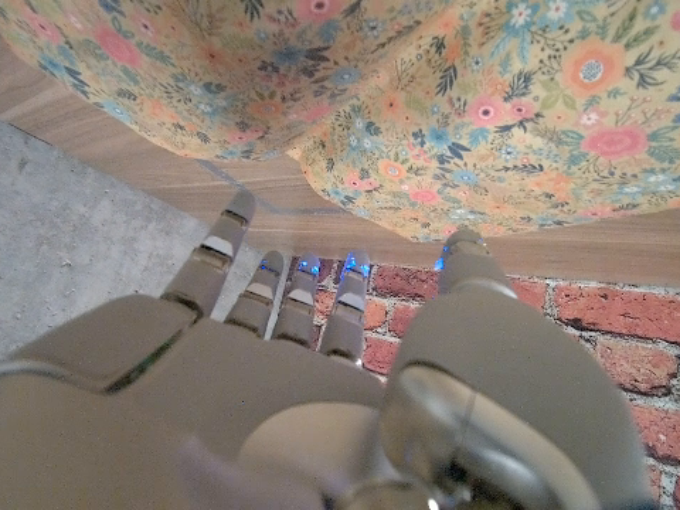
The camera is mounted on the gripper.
- Between the surface at (592, 207) and the surface at (27, 99), which is at greater depth?
- The surface at (27, 99) is further away.
- Checking: how far is the surface at (591, 228) from my camera right now? A rough figure will do.
- It's roughly 13 inches from the lens.
- depth from camera for the surface at (20, 91)
A rough figure will do.
- 11 inches from the camera.
